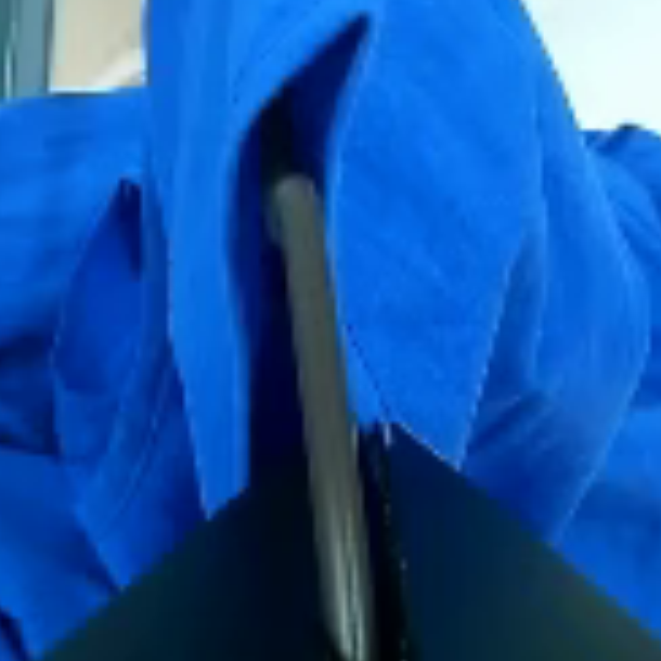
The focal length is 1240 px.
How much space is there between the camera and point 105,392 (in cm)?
43.1

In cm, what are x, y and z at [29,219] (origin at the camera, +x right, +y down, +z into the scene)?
(-10.9, -4.0, 45.3)

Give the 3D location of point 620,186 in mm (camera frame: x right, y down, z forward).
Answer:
(105, -52, 449)

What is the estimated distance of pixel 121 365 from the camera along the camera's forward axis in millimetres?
436

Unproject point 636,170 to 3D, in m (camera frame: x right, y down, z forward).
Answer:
(0.122, -0.064, 0.494)

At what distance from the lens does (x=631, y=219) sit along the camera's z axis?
43.9 cm

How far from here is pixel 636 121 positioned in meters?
0.543

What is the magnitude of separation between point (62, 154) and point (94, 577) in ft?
0.543

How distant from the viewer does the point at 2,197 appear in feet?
1.492

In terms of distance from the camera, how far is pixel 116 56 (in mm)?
595

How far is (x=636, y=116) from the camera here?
1.794 feet

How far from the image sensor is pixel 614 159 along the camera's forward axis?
1.641 feet

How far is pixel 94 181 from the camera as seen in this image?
47.0cm
